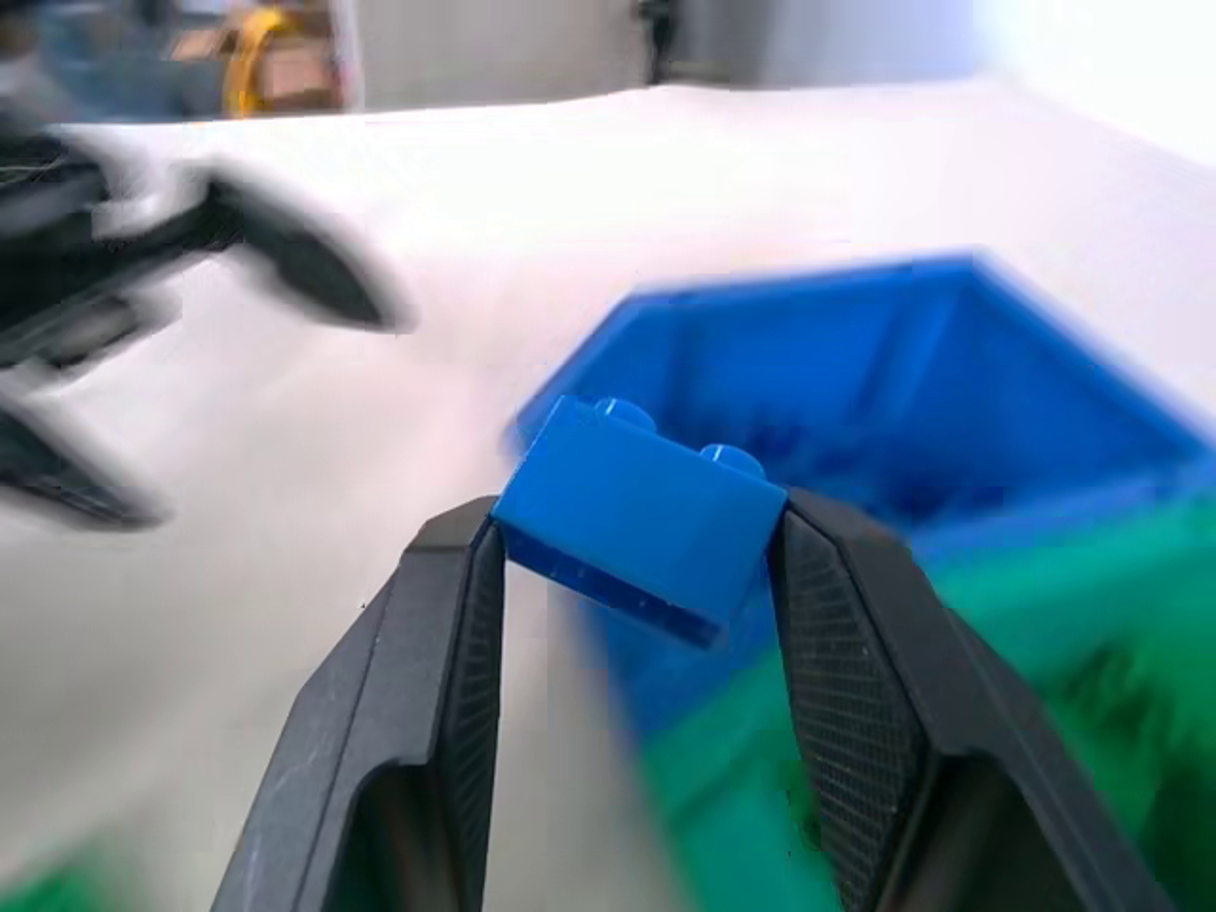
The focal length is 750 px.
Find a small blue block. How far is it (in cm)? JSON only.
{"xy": [637, 515], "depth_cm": 9.4}
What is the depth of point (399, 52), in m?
0.89
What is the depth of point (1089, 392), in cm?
23.2
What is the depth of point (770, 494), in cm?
9.5
